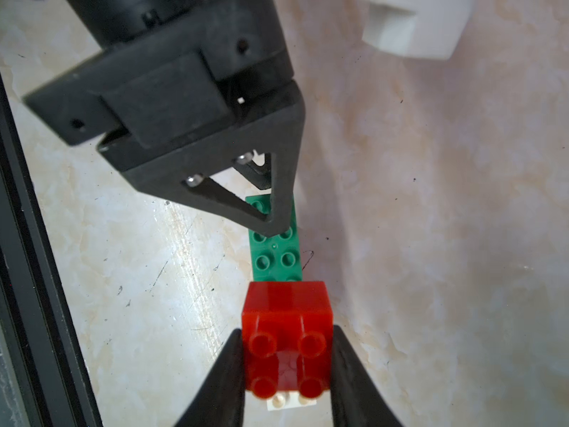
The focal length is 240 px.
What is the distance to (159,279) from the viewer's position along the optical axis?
0.232m

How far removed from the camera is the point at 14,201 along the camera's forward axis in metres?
0.233

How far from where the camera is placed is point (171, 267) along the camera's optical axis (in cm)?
23.2

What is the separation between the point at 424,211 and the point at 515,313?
13.0 centimetres

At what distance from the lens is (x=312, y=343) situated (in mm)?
85

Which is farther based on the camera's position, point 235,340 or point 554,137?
point 554,137

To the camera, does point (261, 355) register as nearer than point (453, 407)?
Yes

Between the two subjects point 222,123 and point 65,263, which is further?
point 65,263

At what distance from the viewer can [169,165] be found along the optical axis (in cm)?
8.5

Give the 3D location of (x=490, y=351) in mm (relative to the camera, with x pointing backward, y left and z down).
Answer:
(-234, -202, 126)

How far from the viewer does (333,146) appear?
234mm

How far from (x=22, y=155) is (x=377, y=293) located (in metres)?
0.366

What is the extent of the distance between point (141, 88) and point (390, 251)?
0.231m

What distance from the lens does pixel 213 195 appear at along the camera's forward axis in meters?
0.110

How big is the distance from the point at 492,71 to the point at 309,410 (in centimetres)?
36.1

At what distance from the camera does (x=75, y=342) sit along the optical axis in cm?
23.2

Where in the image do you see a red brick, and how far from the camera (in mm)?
(287, 314), 85 mm

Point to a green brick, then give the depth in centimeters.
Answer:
(276, 254), 15.5 centimeters

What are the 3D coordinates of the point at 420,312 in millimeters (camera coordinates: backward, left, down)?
(-234, -133, 89)
